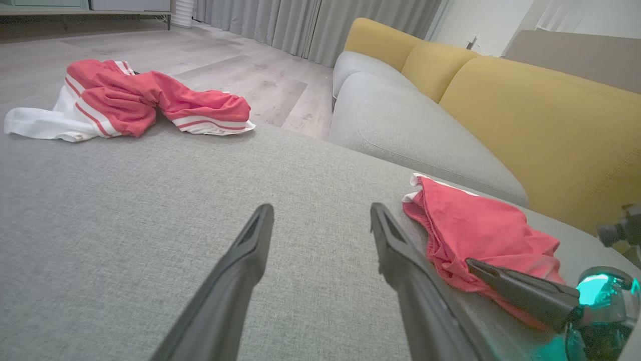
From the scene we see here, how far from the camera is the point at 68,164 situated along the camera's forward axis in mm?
222

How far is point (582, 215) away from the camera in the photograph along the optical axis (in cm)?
62.5

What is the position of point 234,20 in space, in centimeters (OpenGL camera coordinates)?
(-114.3, 227.0, -318.7)

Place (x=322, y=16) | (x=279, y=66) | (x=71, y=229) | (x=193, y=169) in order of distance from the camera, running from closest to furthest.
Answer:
(x=71, y=229) < (x=193, y=169) < (x=279, y=66) < (x=322, y=16)

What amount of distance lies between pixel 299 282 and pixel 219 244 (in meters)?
0.071

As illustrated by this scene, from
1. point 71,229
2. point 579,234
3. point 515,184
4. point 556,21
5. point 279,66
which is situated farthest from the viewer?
point 279,66

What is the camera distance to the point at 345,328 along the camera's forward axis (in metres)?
0.177

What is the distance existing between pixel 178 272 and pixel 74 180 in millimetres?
141

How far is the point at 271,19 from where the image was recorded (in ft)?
10.333

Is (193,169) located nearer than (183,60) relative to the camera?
Yes

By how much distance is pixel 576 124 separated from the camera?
0.664 m

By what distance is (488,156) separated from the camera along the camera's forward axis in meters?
0.766

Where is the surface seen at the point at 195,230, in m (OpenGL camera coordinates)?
(-0.104, -0.033, -0.202)

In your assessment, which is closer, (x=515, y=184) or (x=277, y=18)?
(x=515, y=184)

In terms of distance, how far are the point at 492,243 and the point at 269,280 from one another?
218mm

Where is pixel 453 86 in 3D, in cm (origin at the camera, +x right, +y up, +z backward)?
(79.0, 62.3, -143.1)

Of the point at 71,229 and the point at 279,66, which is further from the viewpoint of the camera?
the point at 279,66

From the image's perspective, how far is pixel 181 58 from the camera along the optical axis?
1.754 meters

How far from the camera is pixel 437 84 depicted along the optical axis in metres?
1.600

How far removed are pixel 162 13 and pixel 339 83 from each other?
73.13 inches

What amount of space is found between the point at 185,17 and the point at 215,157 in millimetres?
3213

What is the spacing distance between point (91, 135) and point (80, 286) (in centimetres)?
19.3

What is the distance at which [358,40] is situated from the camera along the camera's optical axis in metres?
2.550
